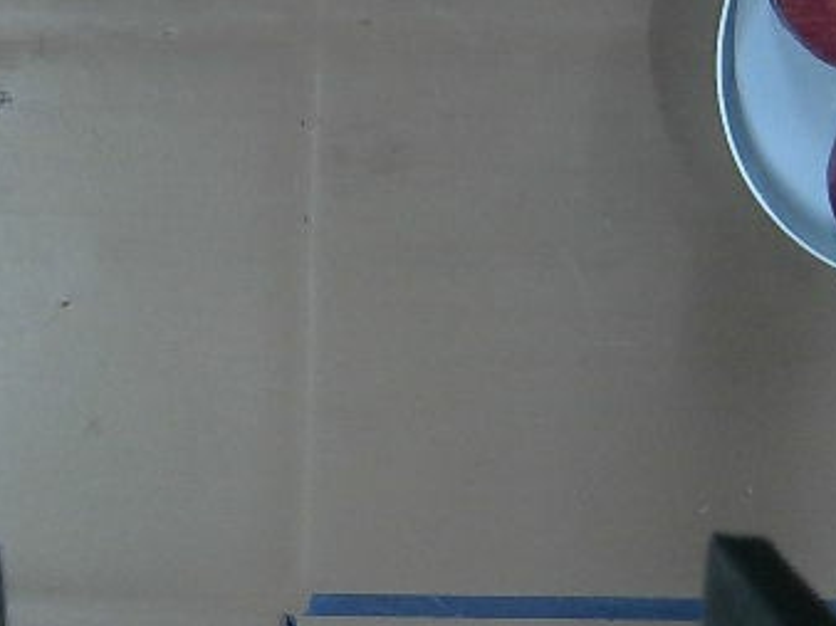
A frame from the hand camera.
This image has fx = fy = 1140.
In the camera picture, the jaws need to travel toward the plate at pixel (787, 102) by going up.
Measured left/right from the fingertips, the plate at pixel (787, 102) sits 18.3 centimetres to the right.
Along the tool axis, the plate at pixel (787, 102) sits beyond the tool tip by 27.3 centimetres.
